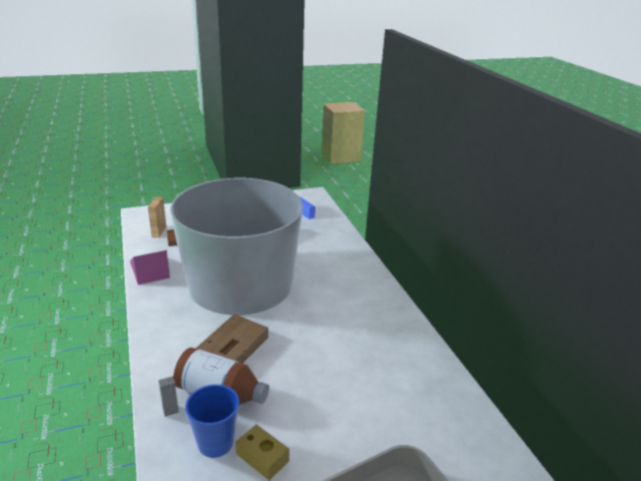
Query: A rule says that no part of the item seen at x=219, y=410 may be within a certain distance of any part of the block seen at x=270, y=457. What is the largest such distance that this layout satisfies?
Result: 8 mm
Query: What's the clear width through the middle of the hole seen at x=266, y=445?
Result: 20 mm
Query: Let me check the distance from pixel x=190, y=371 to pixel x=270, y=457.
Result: 181 mm
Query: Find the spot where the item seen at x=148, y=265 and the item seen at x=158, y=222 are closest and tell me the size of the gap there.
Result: 72 mm
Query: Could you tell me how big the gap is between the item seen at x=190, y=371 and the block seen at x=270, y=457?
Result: 37 mm
